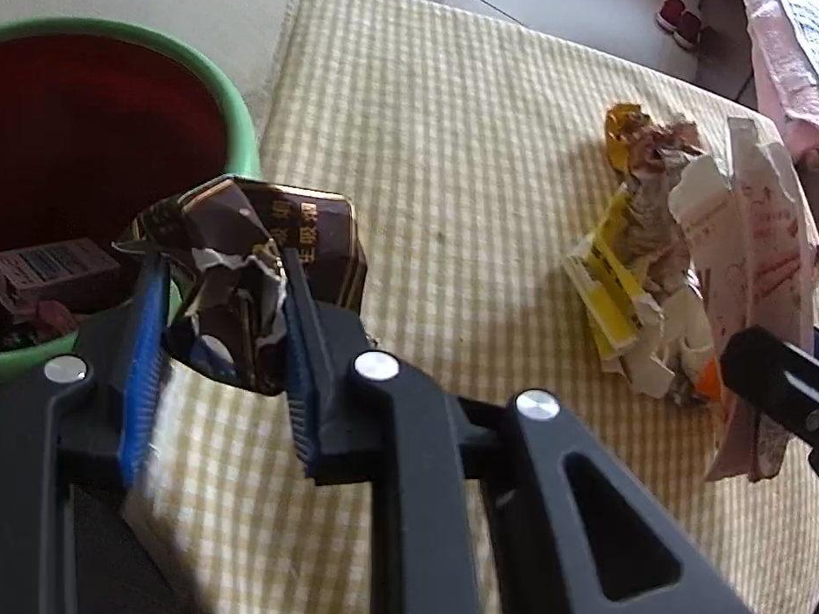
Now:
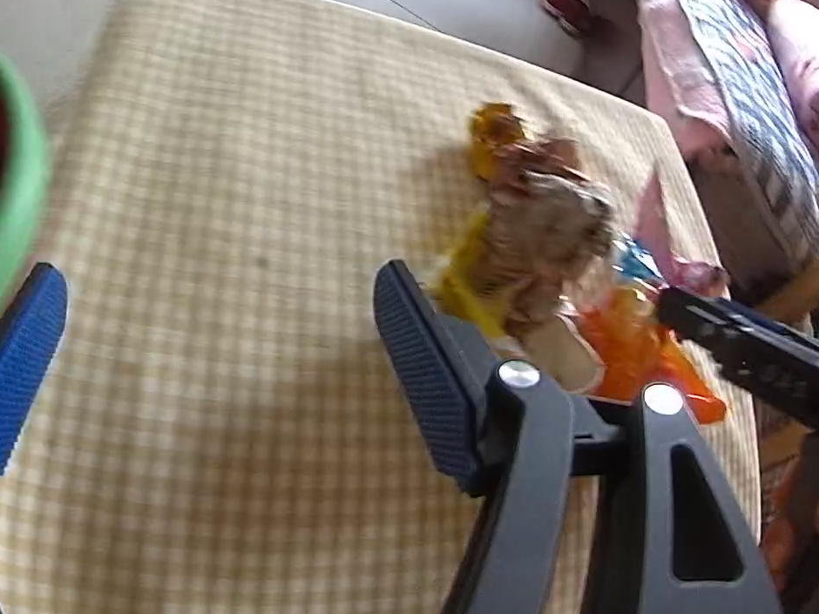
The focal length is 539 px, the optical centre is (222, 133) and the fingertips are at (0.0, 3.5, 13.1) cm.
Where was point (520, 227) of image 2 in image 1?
[657, 198]
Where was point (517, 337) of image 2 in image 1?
[658, 302]
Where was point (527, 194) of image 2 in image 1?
[661, 169]
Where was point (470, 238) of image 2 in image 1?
[613, 213]
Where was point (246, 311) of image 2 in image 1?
[429, 278]
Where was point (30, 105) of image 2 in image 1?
[241, 98]
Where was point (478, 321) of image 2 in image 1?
[627, 286]
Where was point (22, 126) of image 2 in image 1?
[238, 115]
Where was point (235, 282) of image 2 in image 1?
[419, 254]
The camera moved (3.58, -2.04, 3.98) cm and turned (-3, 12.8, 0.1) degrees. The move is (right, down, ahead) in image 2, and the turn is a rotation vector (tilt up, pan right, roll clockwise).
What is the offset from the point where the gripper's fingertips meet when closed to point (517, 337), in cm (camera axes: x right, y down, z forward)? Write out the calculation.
In image 1: (658, 302)
Lens distortion: too large to triangulate
Depth by eye ~ 22.5 cm
Right of the camera ~ 14.7 cm
Down from the camera ~ 10.2 cm
Offset = (right, down, depth) - fingertips = (14.7, 10.2, 22.5) - (0.0, 3.5, 13.1) = (14.7, 6.7, 9.4) cm
Between the fingers? no
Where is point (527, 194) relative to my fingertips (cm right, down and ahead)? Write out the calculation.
In image 1: (661, 169)
Lens distortion: large, but it has little effect on this depth
Corrected for the turn = (661, 169) rotated by (3, -12.8, -0.1) degrees = (489, 137)
Shift in y = 137 - 194 = -57 px
Pixels from centre = 137 - 133 = 4 px
Depth = (focal length * move down - pixels from centre * move ahead) / shift = (539 * (-2.04) - 4 * 3.98) / (-57) = (-1099.56 - 15.92) / (-57) = -1115.48 / (-57) = 19.6 cm
Right of the camera ~ 12.6 cm
Down from the camera ~ 2.5 cm
Offset = (right, down, depth) - fingertips = (12.6, 2.5, 19.6) - (0.0, 3.5, 13.1) = (12.6, -1.0, 6.5) cm
Between the fingers? no
